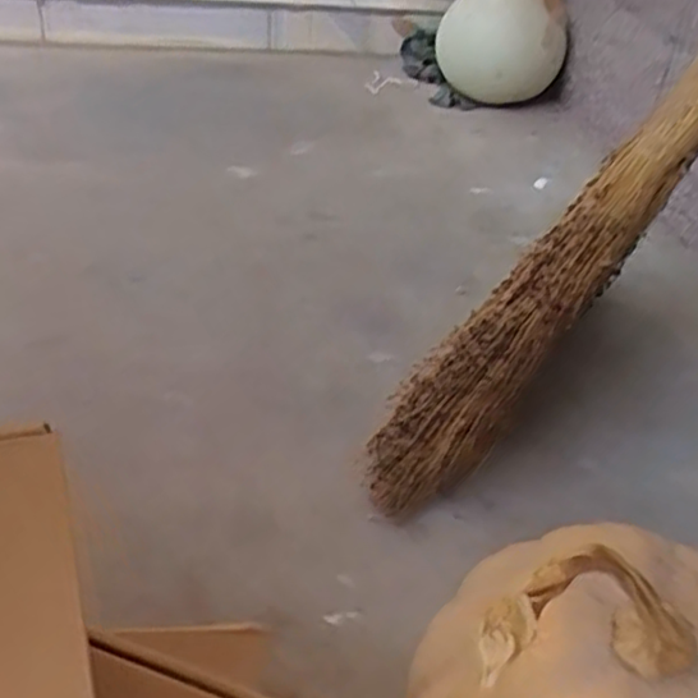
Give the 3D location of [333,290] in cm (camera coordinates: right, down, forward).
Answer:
(-1.8, -6.5, 97.3)

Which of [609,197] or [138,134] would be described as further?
[138,134]

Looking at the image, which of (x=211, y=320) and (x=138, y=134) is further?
(x=138, y=134)

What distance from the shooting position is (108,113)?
1354mm

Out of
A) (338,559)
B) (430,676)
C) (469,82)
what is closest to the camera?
(430,676)

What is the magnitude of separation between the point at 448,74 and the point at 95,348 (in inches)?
32.55

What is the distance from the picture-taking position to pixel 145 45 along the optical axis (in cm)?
156.9

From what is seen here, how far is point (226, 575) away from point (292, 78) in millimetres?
1081

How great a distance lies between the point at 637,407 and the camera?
0.822 metres

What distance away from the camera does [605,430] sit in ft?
2.521

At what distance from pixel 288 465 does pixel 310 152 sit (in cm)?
66.7

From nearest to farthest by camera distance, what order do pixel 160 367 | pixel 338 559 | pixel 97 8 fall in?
1. pixel 338 559
2. pixel 160 367
3. pixel 97 8

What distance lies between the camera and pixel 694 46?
106.2 centimetres

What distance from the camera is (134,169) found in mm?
1181

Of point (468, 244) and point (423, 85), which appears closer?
point (468, 244)

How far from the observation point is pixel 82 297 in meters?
0.962

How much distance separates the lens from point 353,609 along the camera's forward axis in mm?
608

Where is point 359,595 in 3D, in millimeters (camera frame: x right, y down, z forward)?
(8, 173, 615)

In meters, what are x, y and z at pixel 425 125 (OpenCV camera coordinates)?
(0.121, -0.354, 1.364)

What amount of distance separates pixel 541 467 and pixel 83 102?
1.004 metres

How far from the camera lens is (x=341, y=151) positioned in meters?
1.292

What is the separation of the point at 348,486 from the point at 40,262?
20.59 inches

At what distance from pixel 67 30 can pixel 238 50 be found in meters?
0.310
